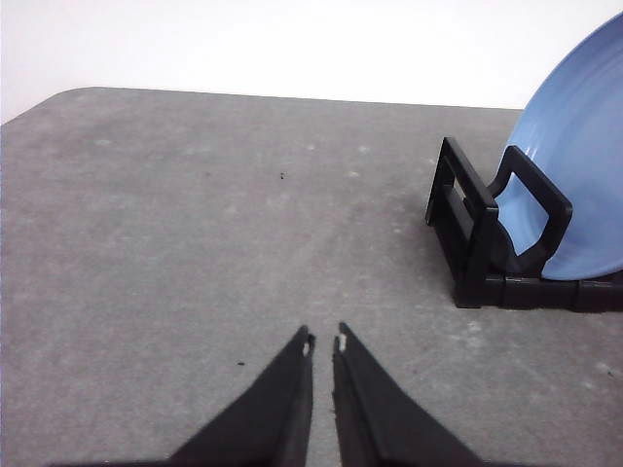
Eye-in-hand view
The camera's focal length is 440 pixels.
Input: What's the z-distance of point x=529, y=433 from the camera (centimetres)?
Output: It's roughly 22.9 centimetres from the lens.
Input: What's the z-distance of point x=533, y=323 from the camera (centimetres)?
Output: It's roughly 29.9 centimetres from the lens.
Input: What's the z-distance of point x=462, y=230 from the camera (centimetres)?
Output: It's roughly 31.4 centimetres from the lens.
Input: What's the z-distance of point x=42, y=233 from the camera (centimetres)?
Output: It's roughly 35.5 centimetres from the lens.
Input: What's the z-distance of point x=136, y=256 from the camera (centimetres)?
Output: It's roughly 33.6 centimetres from the lens.
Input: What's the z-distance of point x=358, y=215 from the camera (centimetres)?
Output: It's roughly 40.6 centimetres from the lens.
